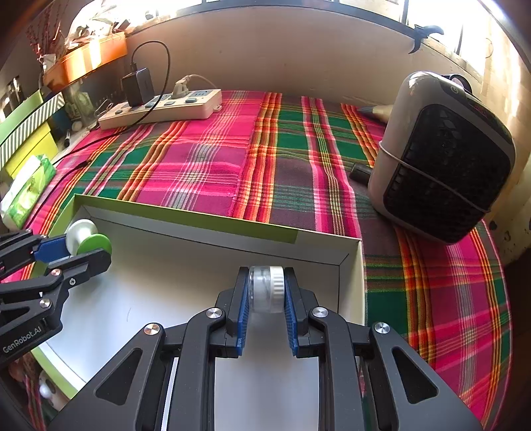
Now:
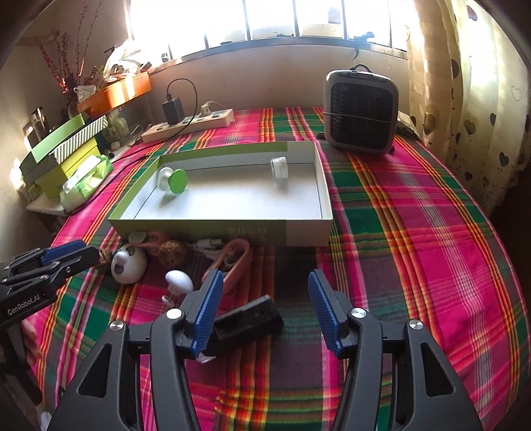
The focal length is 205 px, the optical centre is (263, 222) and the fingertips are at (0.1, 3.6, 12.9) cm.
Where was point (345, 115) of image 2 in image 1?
[423, 173]
